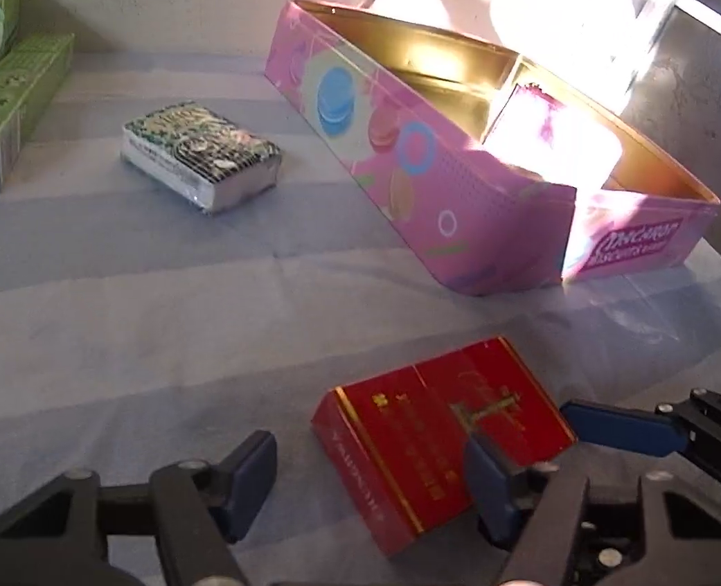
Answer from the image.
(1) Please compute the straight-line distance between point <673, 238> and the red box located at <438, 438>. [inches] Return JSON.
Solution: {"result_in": 11.8}
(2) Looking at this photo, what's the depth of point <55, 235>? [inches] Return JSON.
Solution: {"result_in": 8.0}
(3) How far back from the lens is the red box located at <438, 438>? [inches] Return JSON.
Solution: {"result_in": 6.5}
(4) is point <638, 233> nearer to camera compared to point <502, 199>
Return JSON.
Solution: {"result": false}
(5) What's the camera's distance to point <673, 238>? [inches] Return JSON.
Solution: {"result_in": 13.7}
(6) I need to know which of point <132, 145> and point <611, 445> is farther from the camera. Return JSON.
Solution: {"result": "point <132, 145>"}
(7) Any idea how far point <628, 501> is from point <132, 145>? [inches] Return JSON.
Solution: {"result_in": 10.5}
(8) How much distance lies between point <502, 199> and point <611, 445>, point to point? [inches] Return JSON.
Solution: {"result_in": 4.7}
